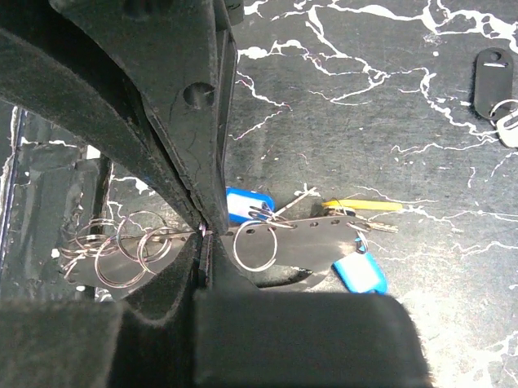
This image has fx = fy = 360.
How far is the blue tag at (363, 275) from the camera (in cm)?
21.8
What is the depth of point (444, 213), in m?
0.218
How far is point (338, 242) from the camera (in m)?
0.191
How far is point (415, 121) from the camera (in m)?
0.226
